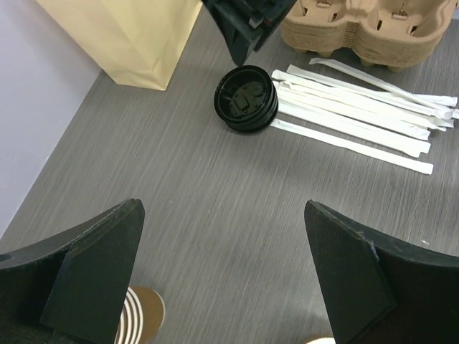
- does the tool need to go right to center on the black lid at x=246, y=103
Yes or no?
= Yes
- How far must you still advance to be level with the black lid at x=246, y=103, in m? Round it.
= 0.26
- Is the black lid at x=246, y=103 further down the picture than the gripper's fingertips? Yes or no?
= No
